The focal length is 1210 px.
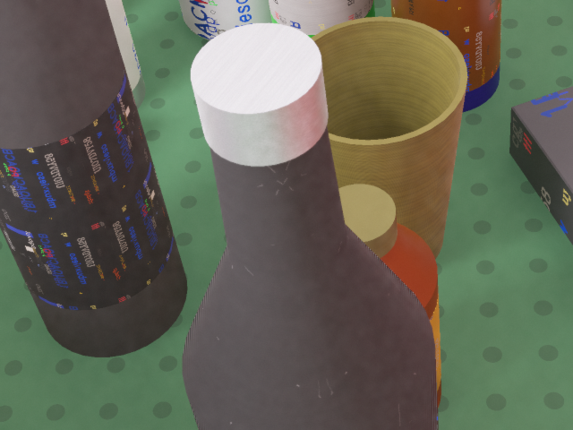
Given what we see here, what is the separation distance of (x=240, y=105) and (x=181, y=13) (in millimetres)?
509

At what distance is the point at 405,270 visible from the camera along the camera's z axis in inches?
18.85

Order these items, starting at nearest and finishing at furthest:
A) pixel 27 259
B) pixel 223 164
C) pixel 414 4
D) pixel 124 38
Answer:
pixel 223 164, pixel 27 259, pixel 414 4, pixel 124 38

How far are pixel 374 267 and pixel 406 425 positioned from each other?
0.158ft

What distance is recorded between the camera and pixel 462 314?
588 mm

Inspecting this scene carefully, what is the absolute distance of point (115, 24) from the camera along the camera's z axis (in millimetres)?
662

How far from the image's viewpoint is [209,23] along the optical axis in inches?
28.47

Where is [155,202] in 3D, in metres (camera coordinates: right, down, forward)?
(-0.060, -0.006, 0.554)

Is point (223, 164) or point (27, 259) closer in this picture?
point (223, 164)

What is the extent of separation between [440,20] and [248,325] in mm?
343

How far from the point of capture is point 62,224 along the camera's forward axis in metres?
0.519

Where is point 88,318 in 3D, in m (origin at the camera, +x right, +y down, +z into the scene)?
(-0.094, 0.049, 0.571)

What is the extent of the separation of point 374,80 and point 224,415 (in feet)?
0.928

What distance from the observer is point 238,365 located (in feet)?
1.078

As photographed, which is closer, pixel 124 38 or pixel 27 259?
pixel 27 259

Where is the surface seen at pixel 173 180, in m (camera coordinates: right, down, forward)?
(-0.063, -0.019, 0.668)

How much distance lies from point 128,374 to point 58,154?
144 millimetres

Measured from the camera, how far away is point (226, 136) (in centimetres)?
27.2

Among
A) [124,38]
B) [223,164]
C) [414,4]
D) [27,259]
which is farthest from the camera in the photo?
[124,38]

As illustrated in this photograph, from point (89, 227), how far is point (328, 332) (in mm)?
228

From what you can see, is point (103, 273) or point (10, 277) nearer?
point (103, 273)

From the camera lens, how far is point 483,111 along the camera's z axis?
2.216 ft

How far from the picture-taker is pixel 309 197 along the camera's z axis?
29.0 centimetres
